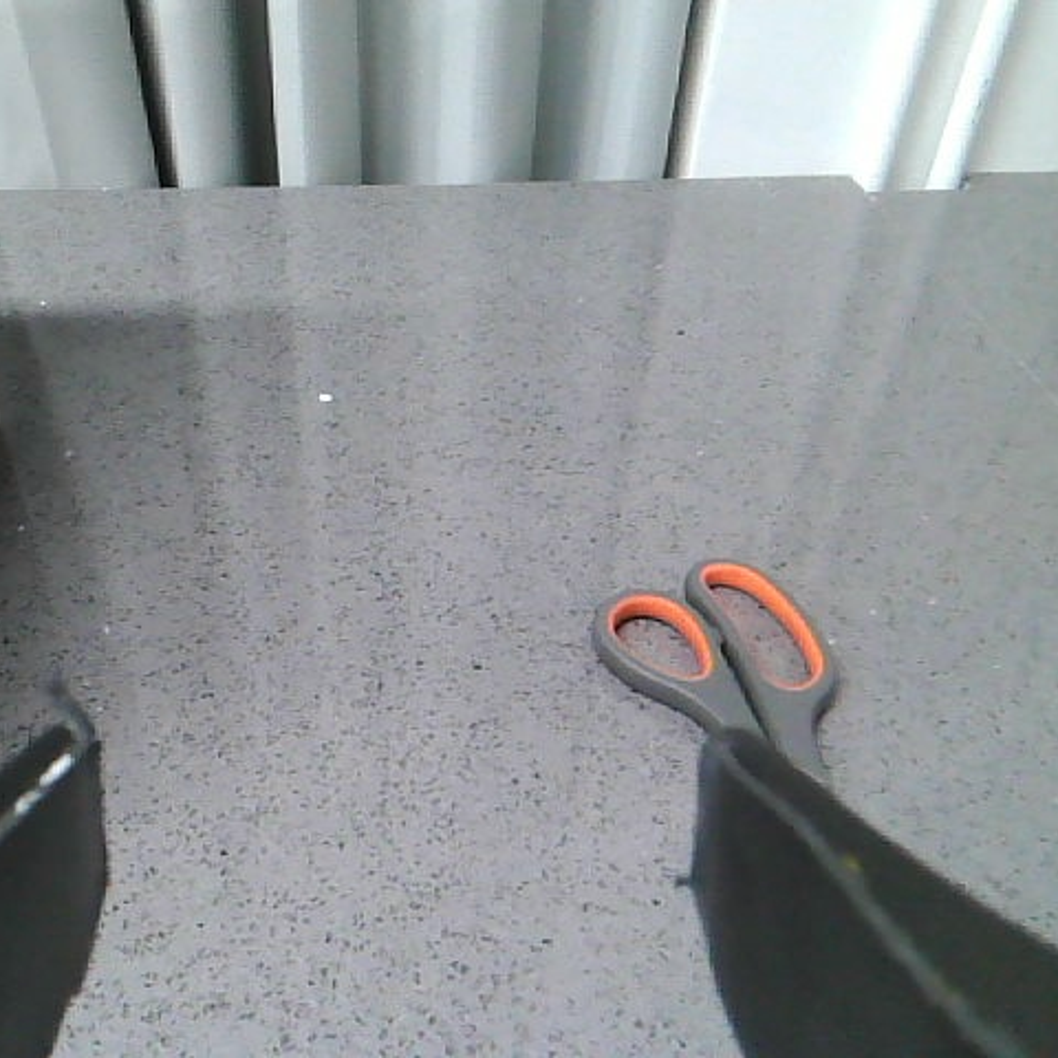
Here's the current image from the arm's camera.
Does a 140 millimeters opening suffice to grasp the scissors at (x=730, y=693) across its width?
Yes
